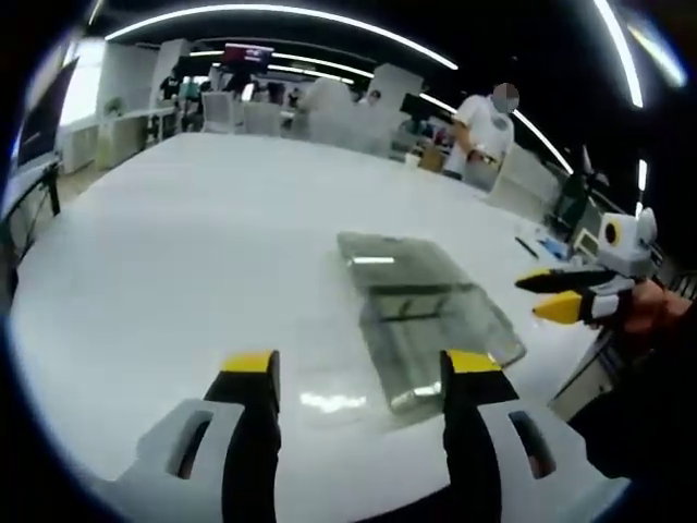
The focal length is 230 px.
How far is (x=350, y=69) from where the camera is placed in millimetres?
3757

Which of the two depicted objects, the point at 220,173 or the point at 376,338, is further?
the point at 220,173

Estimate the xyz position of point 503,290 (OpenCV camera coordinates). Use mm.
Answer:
(277, 70, 374)

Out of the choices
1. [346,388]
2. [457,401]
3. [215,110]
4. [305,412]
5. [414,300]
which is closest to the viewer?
[457,401]

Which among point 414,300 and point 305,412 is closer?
point 305,412

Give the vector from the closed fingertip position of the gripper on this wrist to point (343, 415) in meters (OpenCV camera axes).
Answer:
(-0.009, 0.079, 0.027)

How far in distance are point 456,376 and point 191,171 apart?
0.627 m

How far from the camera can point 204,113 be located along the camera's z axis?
1632mm

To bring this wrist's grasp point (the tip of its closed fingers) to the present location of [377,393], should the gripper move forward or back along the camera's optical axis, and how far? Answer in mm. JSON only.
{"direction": "forward", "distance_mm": 50}

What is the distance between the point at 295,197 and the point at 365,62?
16.697ft

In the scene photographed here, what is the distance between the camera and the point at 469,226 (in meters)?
0.621

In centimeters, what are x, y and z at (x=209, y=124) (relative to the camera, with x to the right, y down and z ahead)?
(-150.2, -130.1, 171.6)

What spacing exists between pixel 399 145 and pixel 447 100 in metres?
2.506

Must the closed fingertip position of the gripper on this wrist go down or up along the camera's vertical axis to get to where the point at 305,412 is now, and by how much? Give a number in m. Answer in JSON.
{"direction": "down", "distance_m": 0.073}

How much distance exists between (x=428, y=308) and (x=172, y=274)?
31.0 cm

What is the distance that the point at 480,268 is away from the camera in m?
0.417

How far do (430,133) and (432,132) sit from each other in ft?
0.171

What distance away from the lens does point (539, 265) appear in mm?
567

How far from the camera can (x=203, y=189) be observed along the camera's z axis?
380mm

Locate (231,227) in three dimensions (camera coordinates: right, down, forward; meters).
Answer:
(-0.189, -0.039, 0.308)

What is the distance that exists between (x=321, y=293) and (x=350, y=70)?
17.252 ft

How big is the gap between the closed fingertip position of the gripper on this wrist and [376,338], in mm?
110

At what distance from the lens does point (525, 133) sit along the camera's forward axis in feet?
10.648

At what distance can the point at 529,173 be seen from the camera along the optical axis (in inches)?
39.37

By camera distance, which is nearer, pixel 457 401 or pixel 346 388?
pixel 457 401

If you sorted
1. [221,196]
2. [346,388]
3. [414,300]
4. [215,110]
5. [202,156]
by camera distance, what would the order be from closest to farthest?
[346,388]
[414,300]
[221,196]
[202,156]
[215,110]

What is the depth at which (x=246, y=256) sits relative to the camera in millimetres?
270
